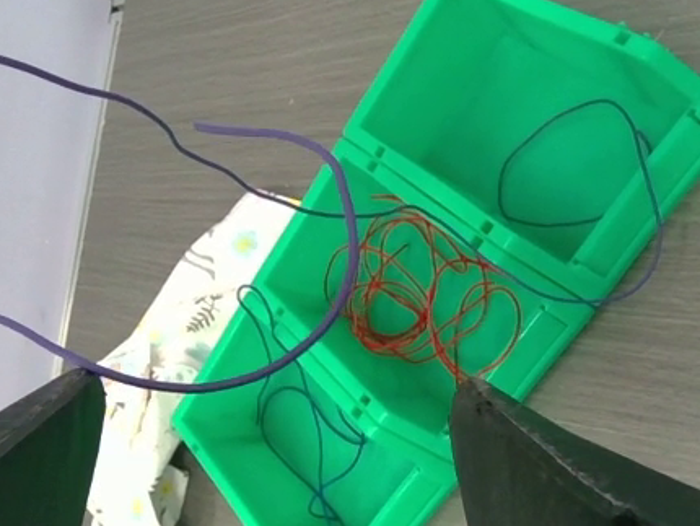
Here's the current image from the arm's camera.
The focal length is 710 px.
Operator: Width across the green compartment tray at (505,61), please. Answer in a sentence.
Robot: Side to side, the width of the green compartment tray at (505,61) is about 0.122 m.
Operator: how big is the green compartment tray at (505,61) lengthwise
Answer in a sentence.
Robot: In real life, the green compartment tray at (505,61) is about 0.183 m long.
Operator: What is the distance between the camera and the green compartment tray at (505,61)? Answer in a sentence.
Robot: Relative to the camera, the green compartment tray at (505,61) sits at a depth of 0.465 m.
